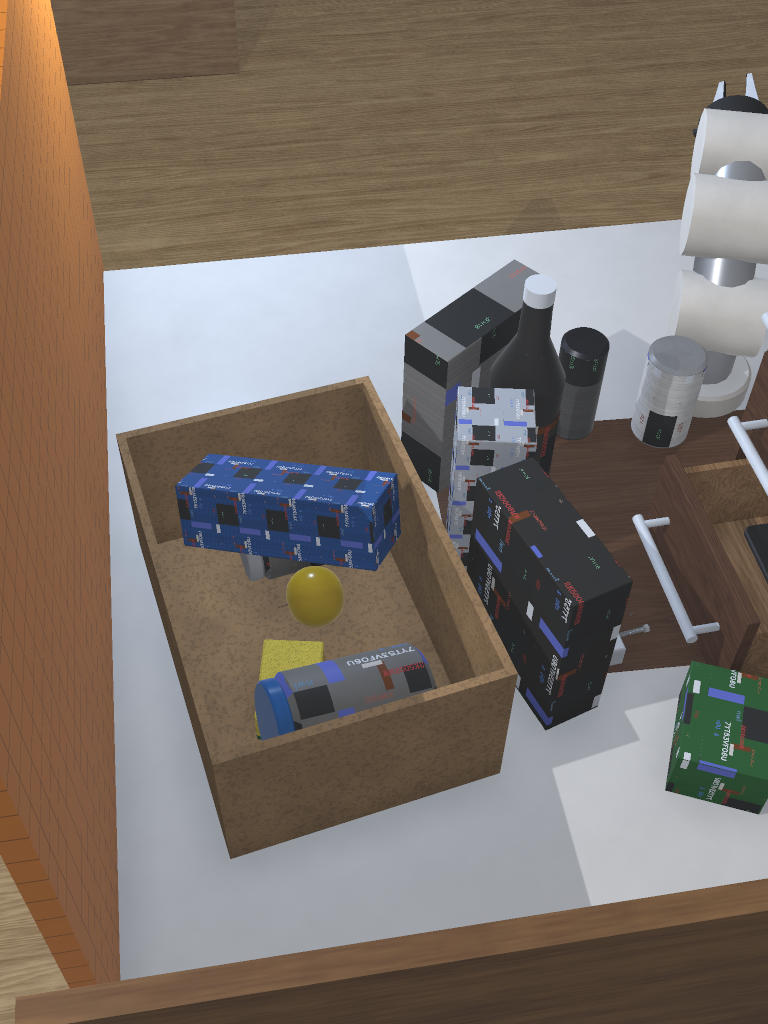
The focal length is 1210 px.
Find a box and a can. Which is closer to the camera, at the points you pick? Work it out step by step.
Box: pixel (546, 589), depth ≈ 104.6 cm
Can: pixel (669, 391), depth ≈ 133.7 cm
Comparison: 104.6 < 133.7
Closer to the camera: box
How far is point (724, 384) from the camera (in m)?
1.430
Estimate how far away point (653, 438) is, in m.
1.395
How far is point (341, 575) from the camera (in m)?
1.277
